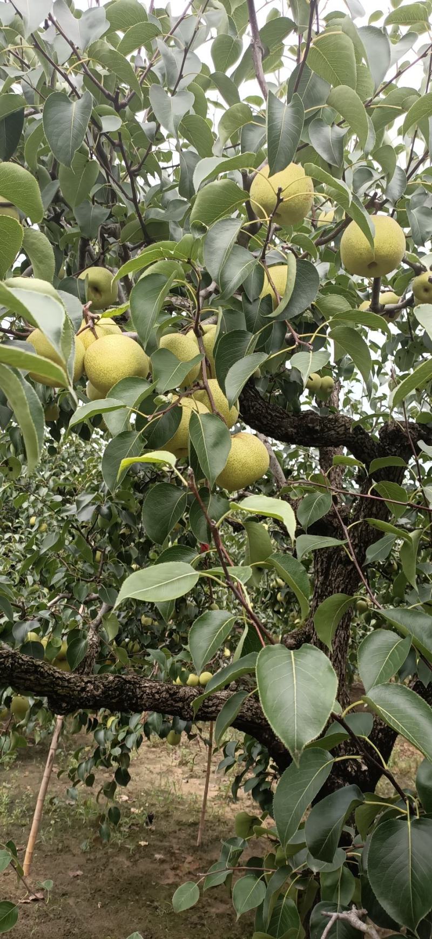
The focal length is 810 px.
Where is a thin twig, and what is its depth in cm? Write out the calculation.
Pixel: (206, 785)
Endpoints: (199, 847), (212, 721)
Size in pixels = √((212 − 199)² + (847 − 721)²) = 127 px
True size ≈ 43.6 cm
Distance = focal length × true size / size in pixels = 810 × 43.6 / 127 = 278.1 cm
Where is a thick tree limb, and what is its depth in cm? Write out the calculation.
Pixel: (306, 426)
Endpoints: (241, 406), (381, 449)
Size in pixels = √((381 − 241)² + (449 − 406)²) = 146 px
True size ≈ 27.4 cm
Distance = focal length × true size / size in pixels = 810 × 27.4 / 146 = 152.0 cm
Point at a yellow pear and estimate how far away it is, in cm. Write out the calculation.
Pixel: (380, 252)
Endpoints: (342, 263), (403, 234)
Size in pixels = √((403 − 342)² + (263 − 234)²) = 68 px
True size ≈ 8.8 cm
Distance = focal length × true size / size in pixels = 810 × 8.8 / 68 = 104.8 cm
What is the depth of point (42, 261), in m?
0.72
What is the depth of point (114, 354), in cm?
90.7
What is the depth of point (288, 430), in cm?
147.4
